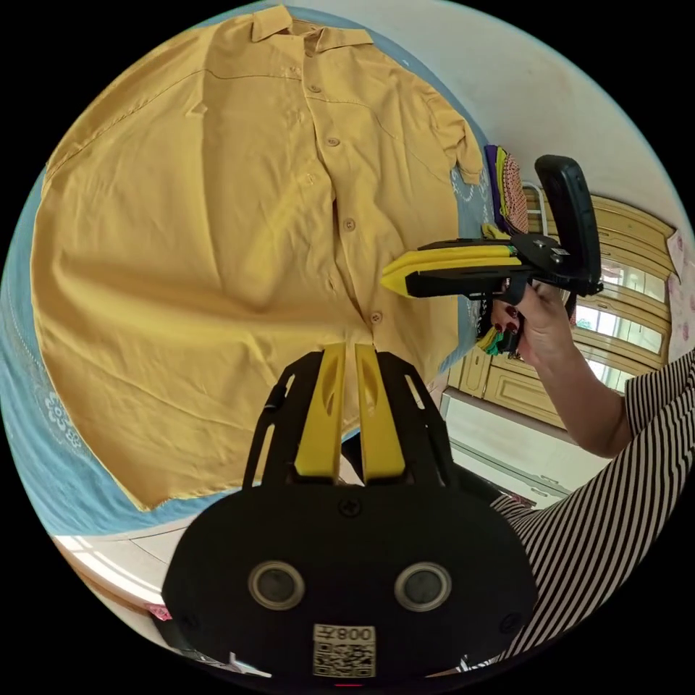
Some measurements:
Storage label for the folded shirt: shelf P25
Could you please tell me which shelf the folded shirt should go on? Shelf P25
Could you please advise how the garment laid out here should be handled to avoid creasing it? Grip it gently by its edges, smooth out the wrinkles and fold it without pulling on the buttons.
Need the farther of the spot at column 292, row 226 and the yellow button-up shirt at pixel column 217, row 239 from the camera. The spot at column 292, row 226
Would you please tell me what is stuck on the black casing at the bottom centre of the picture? It is a small pale label with a QR code printed on it.
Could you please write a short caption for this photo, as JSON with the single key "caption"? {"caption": "A yellow button-up shirt laid out on a blue cloth, with two hand-held grippers in view"}
